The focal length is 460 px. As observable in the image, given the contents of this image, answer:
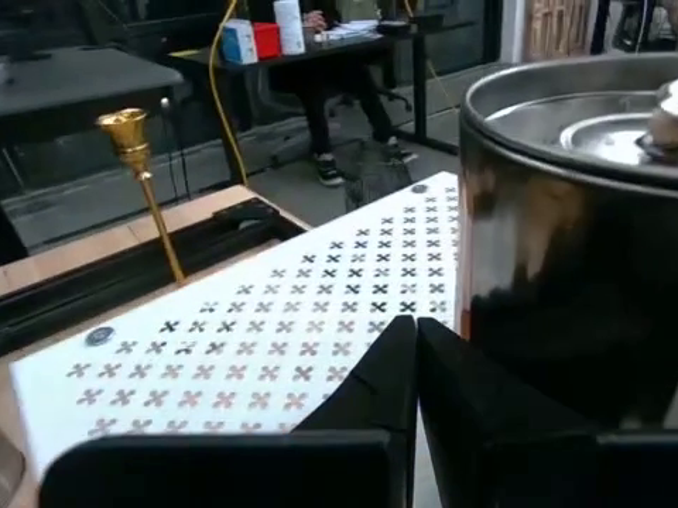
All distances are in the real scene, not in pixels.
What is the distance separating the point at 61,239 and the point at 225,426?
2847mm

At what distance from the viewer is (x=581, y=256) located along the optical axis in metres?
0.08

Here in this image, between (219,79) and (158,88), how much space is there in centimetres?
150.5

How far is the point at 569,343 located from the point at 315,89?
2.68 metres

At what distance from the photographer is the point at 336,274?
19.8 centimetres

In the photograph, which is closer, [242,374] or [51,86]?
[242,374]

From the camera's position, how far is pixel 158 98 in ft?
2.65

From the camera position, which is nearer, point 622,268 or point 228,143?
point 622,268

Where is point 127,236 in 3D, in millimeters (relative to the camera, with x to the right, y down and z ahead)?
(-275, -23, 625)

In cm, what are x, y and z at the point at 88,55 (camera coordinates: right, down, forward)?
(-56.5, -45.0, 108.6)

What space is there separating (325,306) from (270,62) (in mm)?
2191

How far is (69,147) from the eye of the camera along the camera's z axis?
316.4 cm

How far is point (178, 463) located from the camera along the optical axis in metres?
0.04

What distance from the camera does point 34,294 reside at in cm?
48.5

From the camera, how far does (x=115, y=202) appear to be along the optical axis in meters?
2.94

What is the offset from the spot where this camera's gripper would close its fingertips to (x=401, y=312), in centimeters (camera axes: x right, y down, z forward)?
(0.4, 0.3, 6.4)

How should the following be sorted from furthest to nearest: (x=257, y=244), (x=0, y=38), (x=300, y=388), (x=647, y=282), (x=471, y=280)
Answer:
(x=0, y=38) → (x=257, y=244) → (x=300, y=388) → (x=471, y=280) → (x=647, y=282)

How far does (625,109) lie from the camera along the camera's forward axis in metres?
0.12

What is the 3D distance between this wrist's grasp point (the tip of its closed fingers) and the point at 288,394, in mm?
56

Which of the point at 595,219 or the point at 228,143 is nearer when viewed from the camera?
the point at 595,219

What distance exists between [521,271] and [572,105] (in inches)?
2.18

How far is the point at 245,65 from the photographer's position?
213.1 cm

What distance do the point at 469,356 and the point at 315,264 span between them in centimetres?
13.2

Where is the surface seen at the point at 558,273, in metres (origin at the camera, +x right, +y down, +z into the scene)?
(0.043, 0.004, 0.087)

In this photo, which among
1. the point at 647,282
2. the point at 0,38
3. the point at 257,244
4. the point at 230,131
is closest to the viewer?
the point at 647,282

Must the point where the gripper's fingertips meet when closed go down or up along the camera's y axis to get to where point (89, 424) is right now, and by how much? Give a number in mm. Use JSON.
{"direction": "down", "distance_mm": 32}

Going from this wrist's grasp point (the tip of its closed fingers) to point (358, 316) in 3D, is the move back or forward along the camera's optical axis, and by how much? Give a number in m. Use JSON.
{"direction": "forward", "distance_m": 0.064}
